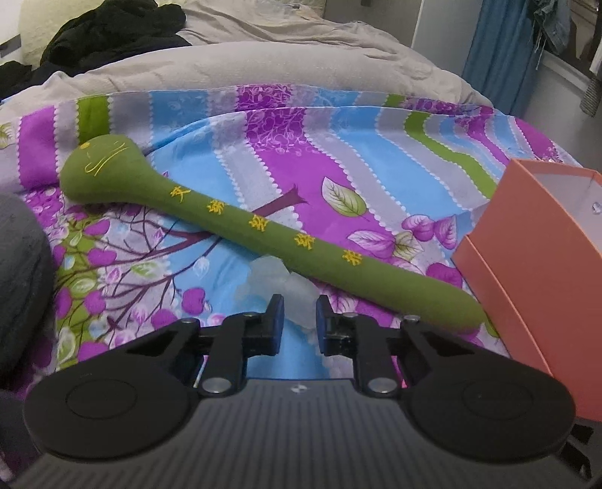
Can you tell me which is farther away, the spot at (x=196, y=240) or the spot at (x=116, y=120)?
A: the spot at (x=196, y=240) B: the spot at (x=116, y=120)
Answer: B
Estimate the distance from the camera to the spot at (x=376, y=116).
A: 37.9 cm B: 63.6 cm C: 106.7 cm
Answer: A
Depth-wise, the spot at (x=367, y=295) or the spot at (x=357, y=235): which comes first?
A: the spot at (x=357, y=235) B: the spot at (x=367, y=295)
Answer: B
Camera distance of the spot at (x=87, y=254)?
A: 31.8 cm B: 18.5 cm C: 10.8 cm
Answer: B
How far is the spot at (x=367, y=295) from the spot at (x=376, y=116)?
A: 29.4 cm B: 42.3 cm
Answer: A
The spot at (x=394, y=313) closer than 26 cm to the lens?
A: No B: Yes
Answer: B
